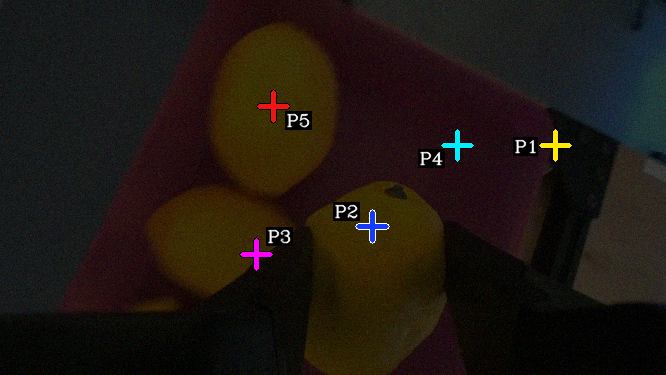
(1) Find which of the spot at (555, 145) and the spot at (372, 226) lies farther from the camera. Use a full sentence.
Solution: Given the spot at (555, 145) and the spot at (372, 226), the farther one from the lens is the spot at (555, 145).
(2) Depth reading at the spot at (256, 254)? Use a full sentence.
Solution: Relative to the camera, the spot at (256, 254) sits at a depth of 0.163 m.
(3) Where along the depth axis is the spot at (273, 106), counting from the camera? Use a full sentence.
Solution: In this image, the depth of the spot at (273, 106) is roughly 0.154 m.
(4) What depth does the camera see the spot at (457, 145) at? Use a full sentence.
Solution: Looking through the camera, the spot at (457, 145) is about 0.231 m away.
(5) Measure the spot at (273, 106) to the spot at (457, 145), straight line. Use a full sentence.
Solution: The distance from the spot at (273, 106) to the spot at (457, 145) is 0.137 m.
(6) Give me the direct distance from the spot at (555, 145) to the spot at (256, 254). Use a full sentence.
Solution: Measured in 3D, the distance from the spot at (555, 145) to the spot at (256, 254) is 0.212 m.
